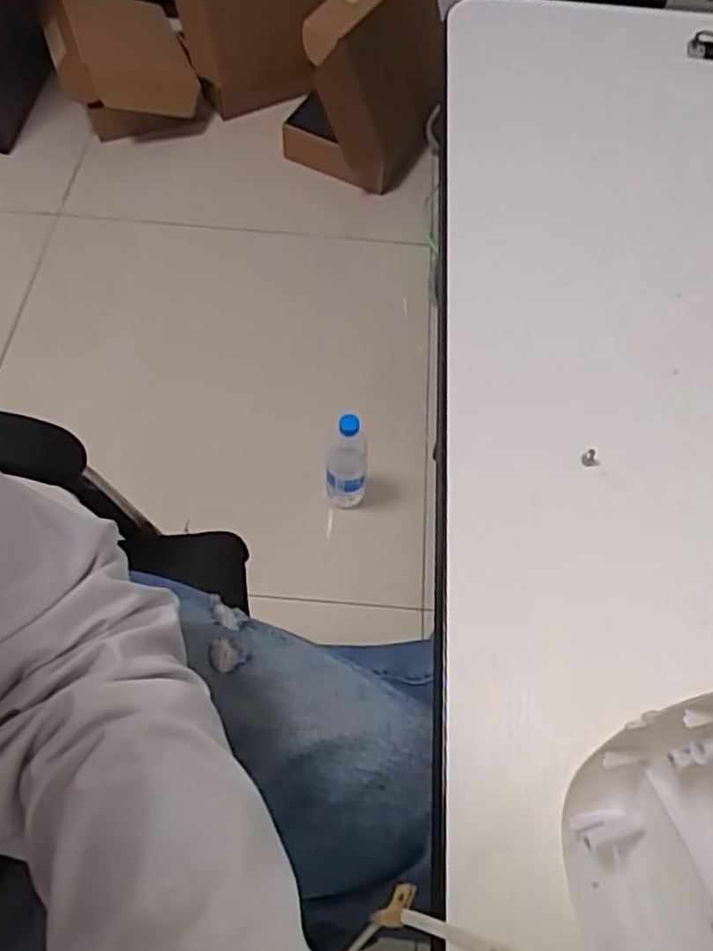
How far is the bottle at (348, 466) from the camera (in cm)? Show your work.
Edge pixels: (346, 413), (346, 509)
True size ~ 15.1 cm
Size in pixels = 509 - 413 = 96 px
Focal length ~ 690 px
Distance = focal length * true size / size in pixels = 690 * 15.1 / 96 = 108.5 cm
